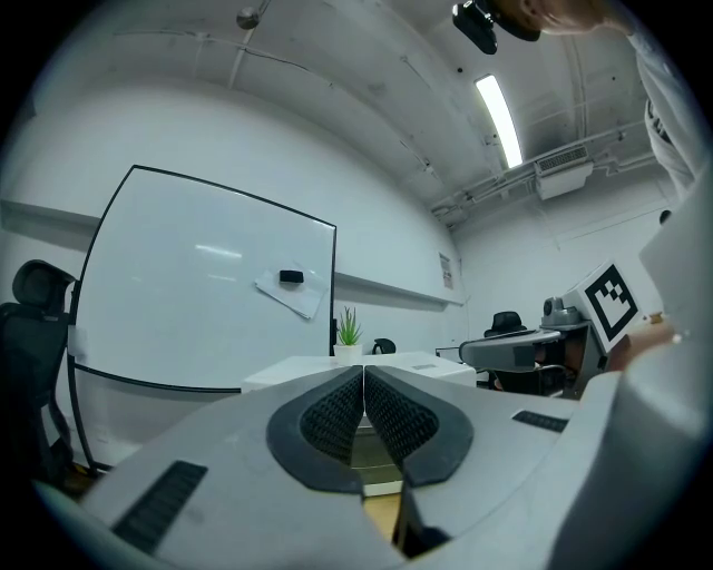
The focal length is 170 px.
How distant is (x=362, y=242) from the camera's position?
1366mm

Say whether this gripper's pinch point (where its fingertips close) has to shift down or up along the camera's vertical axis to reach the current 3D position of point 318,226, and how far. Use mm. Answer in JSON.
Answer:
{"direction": "up", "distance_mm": 385}

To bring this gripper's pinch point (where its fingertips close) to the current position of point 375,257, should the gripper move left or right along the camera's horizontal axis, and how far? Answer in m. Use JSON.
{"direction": "right", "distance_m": 0.136}

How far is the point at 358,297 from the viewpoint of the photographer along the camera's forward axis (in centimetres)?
137.9

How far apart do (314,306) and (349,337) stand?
1.555 feet

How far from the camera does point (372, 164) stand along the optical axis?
183.2 centimetres

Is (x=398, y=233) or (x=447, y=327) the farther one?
(x=447, y=327)

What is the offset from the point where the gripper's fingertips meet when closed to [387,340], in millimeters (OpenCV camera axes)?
(213, 390, 1179)

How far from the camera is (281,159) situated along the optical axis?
1.020 meters

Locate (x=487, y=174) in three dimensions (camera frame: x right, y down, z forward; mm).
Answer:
(1994, -1723, 1960)

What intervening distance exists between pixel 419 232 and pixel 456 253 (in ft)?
4.700

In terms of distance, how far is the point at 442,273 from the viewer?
7.693 feet

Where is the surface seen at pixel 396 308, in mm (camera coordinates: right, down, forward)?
(369, 246, 1656)

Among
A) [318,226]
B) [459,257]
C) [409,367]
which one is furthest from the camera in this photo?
[459,257]

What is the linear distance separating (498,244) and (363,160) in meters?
2.561

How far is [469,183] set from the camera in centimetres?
218.4

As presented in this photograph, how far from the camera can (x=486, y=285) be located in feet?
8.172

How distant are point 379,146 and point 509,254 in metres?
2.584

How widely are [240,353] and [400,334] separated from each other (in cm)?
139.8

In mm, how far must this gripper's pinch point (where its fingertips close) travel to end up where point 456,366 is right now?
272

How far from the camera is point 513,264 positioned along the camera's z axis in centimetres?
215.3

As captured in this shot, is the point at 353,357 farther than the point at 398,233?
No

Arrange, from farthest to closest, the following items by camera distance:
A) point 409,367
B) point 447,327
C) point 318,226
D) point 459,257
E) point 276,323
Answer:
point 459,257 → point 447,327 → point 318,226 → point 276,323 → point 409,367

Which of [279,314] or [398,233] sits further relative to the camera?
[398,233]

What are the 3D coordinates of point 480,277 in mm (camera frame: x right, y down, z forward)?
(2142, -120, 2595)

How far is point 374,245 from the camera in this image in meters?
1.461

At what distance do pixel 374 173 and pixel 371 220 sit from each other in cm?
80.4
